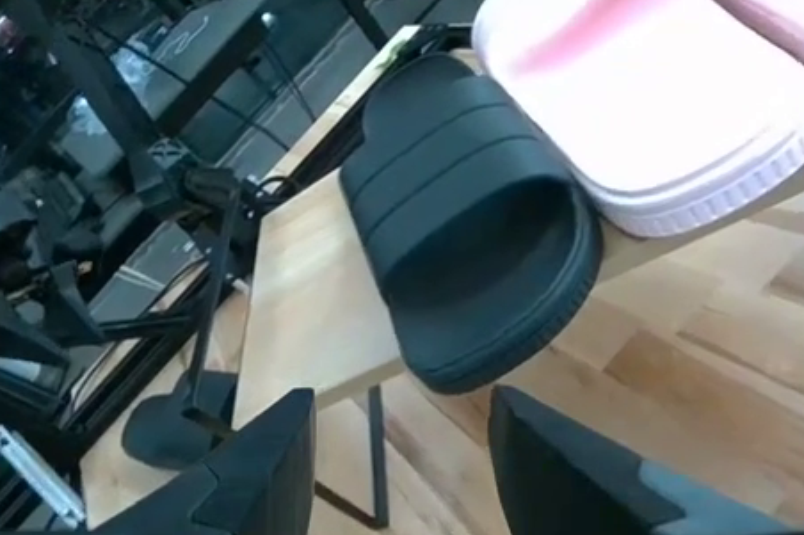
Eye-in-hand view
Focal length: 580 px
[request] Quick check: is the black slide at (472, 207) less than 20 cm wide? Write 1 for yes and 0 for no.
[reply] 1
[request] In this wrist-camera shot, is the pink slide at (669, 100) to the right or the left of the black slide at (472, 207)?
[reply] right
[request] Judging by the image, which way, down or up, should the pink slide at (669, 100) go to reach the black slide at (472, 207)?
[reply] down
